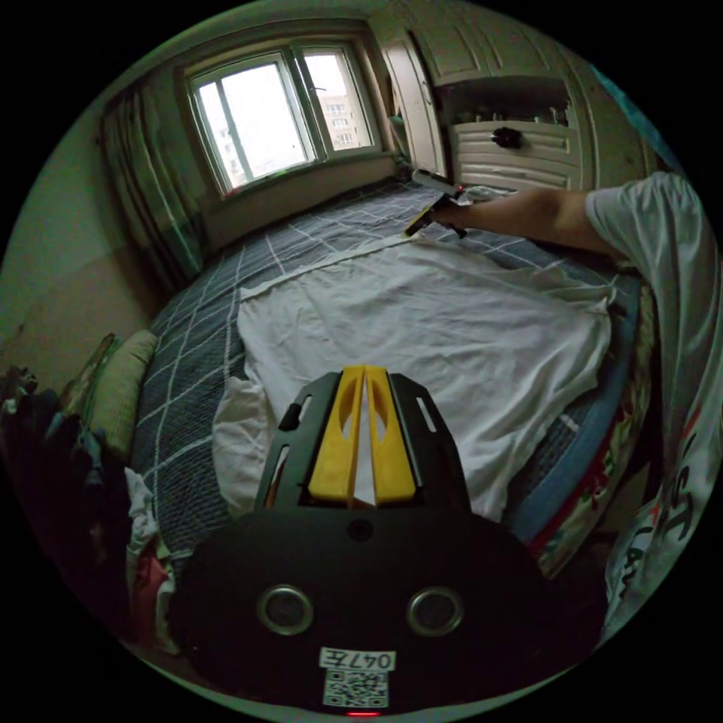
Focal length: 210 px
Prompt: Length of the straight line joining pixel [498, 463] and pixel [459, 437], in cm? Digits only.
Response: 6.3

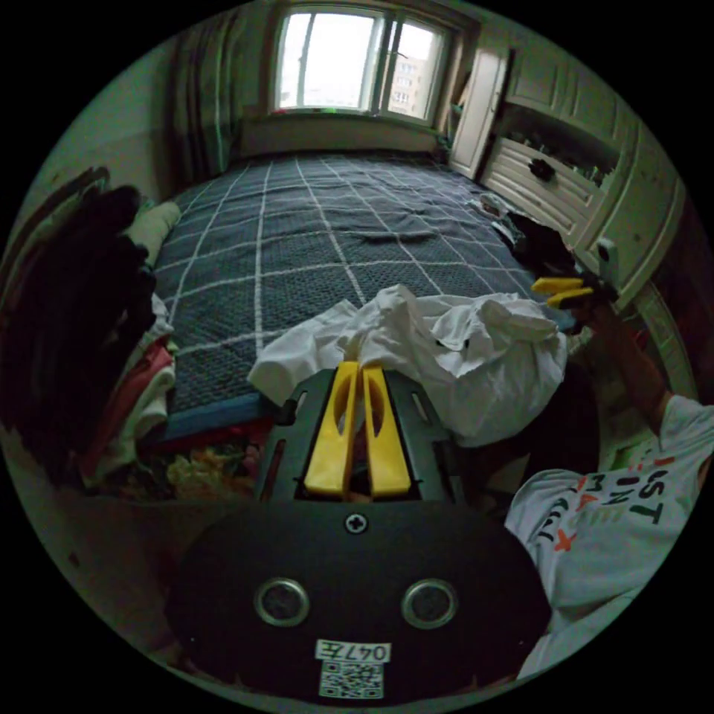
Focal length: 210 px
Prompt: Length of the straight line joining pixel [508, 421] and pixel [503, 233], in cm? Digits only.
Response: 108.3

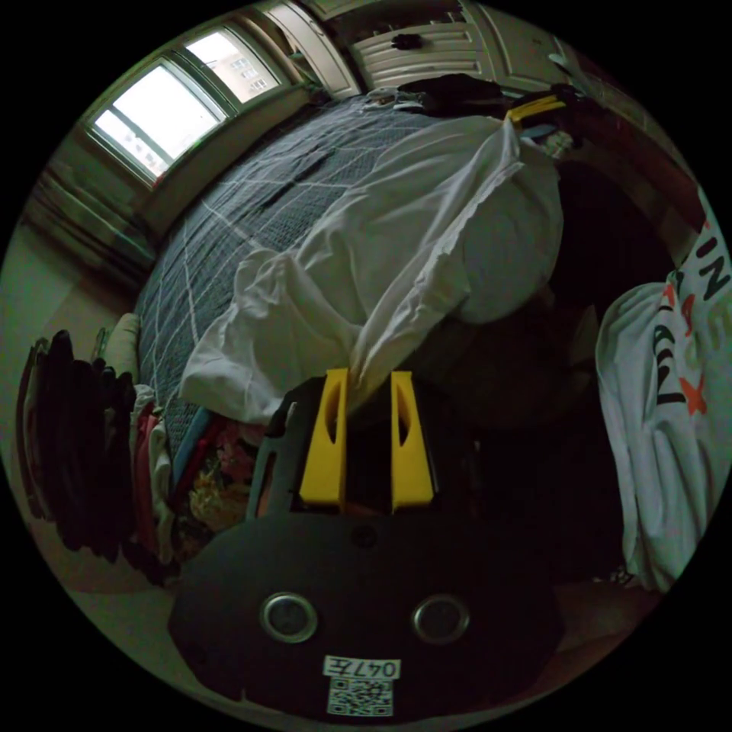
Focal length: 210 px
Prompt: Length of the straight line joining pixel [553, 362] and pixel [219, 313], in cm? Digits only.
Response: 105.2

